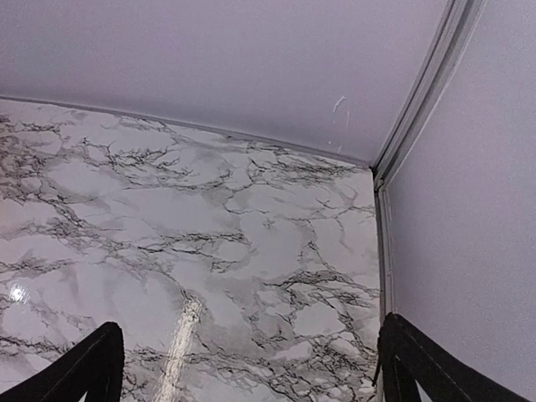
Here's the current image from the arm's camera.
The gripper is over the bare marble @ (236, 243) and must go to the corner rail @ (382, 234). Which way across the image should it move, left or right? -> Right.
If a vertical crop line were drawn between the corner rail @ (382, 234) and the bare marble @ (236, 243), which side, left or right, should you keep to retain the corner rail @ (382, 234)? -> Right.
